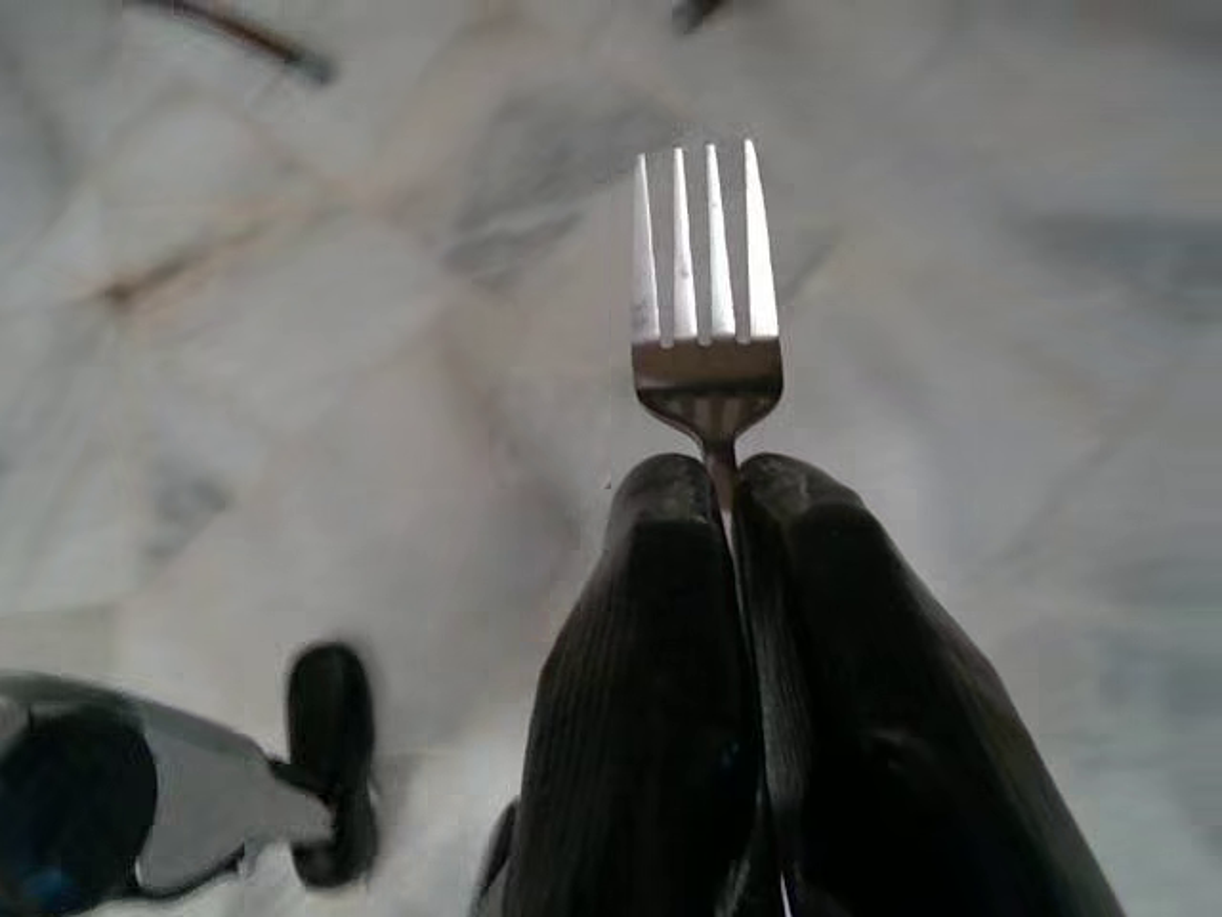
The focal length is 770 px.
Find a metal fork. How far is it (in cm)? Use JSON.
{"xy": [711, 381], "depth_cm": 11.2}
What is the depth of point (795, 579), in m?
0.07
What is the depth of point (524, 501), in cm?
68.6
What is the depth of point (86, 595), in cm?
76.9
